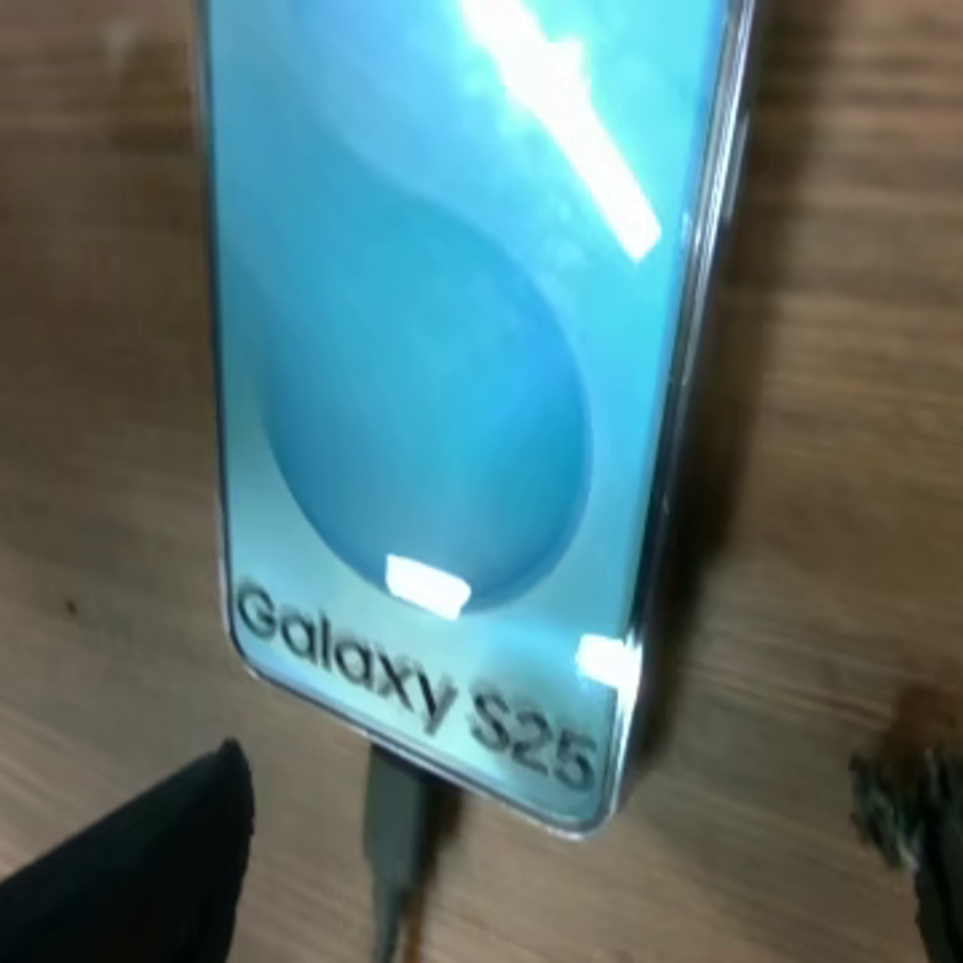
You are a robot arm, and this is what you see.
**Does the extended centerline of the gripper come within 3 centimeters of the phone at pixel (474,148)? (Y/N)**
N

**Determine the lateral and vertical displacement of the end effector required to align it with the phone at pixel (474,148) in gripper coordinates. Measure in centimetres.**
1.1 centimeters left, 6.5 centimeters up

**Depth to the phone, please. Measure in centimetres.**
9.1 centimeters

